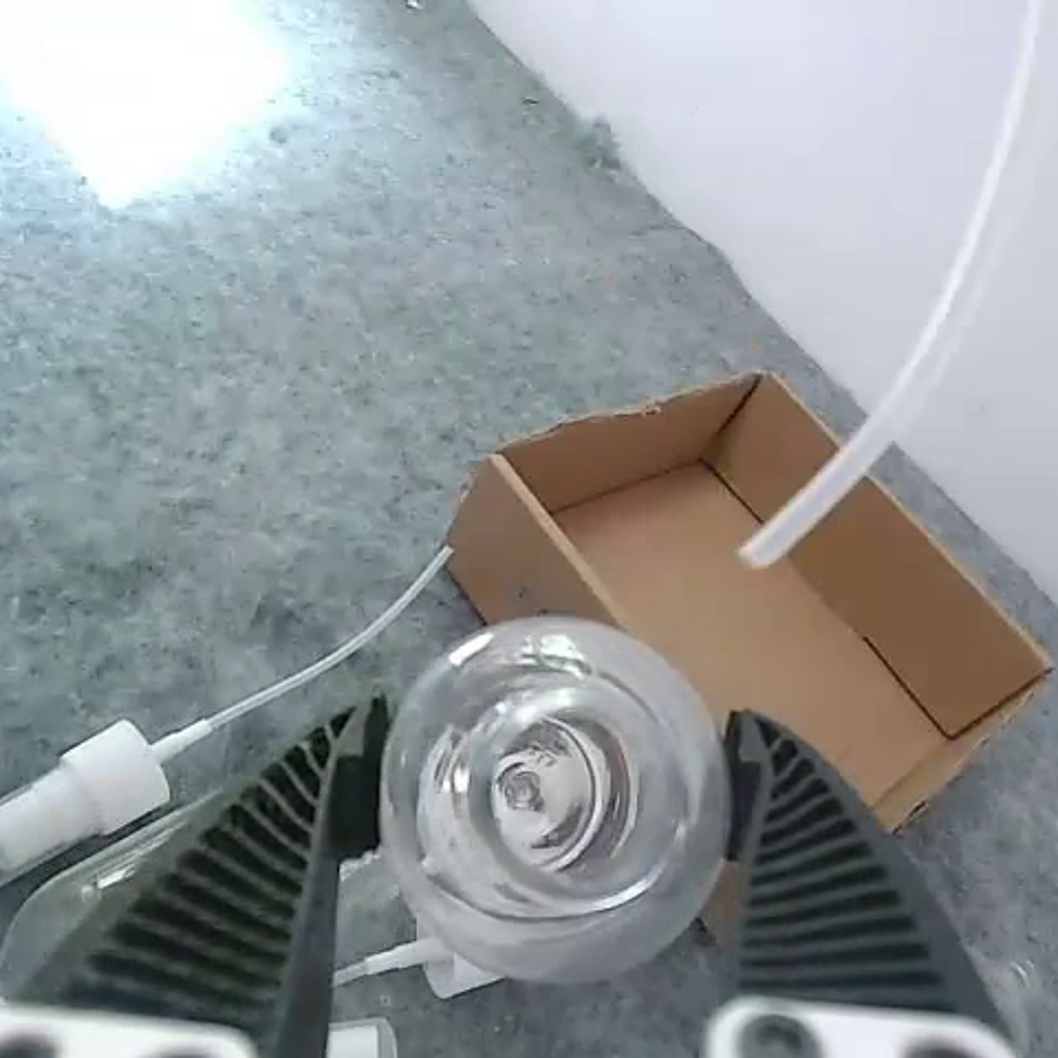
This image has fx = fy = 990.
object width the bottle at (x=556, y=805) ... 0.043 m.
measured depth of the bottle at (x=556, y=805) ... 0.123 m.
